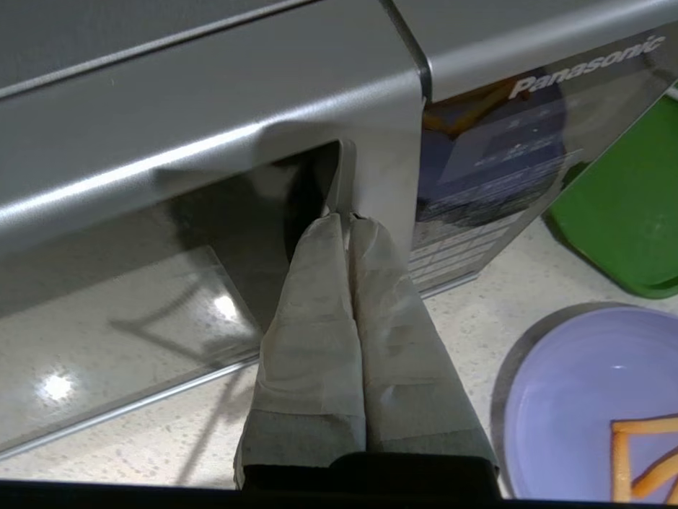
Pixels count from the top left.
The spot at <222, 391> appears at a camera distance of 33 cm.
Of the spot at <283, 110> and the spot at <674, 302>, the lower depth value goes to the spot at <283, 110>.
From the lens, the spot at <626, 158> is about 40 cm away.
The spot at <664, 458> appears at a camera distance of 33 cm.
